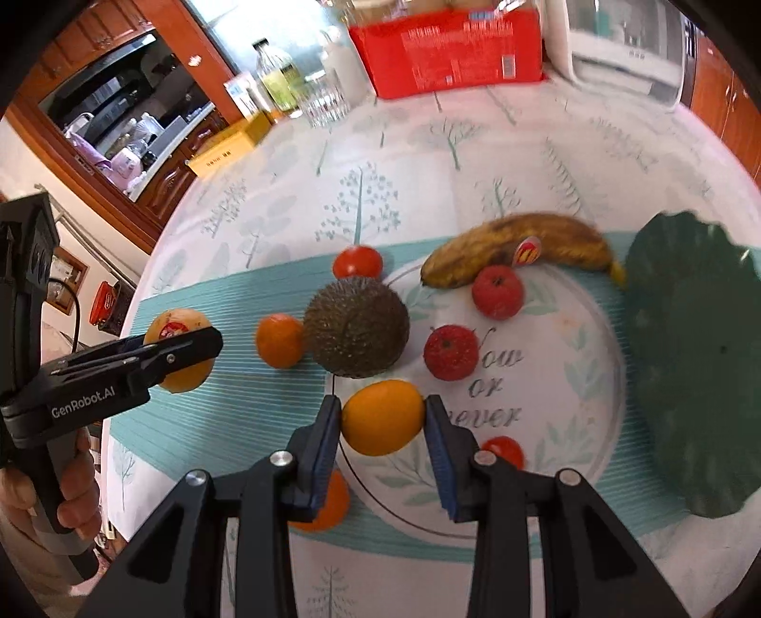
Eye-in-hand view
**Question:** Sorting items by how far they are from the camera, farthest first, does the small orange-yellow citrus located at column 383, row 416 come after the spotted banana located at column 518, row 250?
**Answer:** yes

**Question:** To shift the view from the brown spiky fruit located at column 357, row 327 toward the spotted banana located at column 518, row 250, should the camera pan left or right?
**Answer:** right

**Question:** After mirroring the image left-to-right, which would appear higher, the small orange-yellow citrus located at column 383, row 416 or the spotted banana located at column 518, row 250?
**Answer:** the spotted banana

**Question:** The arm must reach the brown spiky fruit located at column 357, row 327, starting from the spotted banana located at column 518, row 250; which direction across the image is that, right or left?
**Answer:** left

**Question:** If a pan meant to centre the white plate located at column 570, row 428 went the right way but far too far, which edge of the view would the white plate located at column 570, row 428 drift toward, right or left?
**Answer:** left

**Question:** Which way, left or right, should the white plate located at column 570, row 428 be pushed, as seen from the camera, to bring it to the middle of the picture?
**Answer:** left

